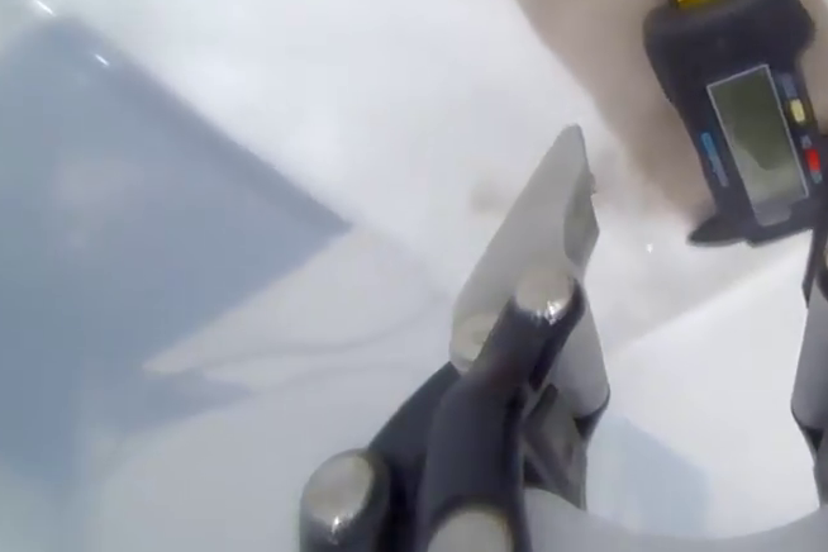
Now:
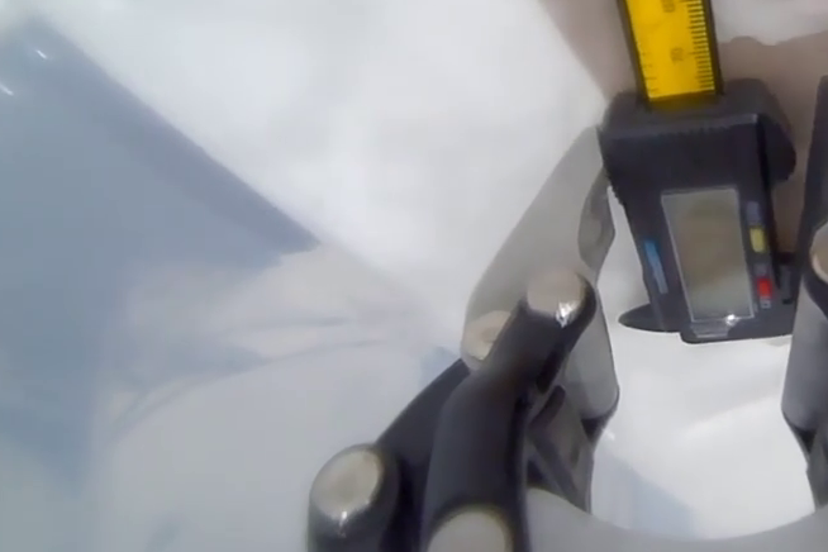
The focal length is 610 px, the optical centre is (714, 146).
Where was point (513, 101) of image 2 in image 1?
out of view
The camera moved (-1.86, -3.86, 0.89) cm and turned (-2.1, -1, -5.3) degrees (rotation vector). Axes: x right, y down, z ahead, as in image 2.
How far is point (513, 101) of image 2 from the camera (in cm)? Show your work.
In image 1: out of view, so can't triangulate
Estimated depth ≈ 12.0 cm
